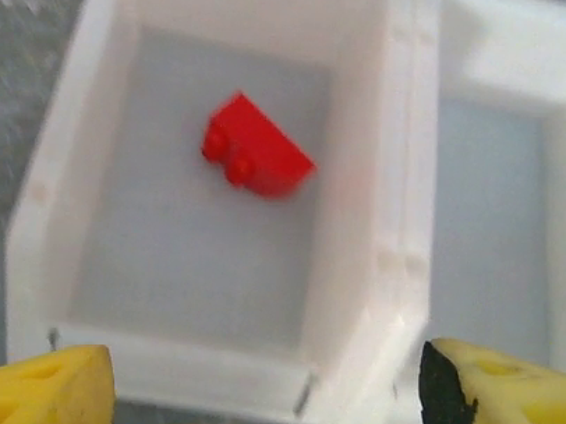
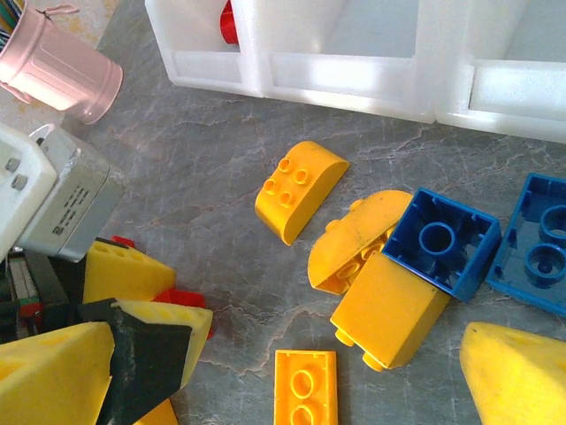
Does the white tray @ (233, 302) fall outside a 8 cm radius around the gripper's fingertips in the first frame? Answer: yes
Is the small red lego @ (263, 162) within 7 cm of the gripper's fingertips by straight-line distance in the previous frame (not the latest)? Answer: no
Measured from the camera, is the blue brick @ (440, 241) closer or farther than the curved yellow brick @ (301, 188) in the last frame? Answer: closer
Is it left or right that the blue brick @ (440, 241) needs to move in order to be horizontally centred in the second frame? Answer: left
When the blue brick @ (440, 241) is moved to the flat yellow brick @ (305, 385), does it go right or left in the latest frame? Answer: left
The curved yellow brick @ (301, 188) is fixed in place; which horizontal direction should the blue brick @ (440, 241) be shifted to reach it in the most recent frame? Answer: left
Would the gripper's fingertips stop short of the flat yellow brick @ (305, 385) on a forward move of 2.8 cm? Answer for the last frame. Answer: yes
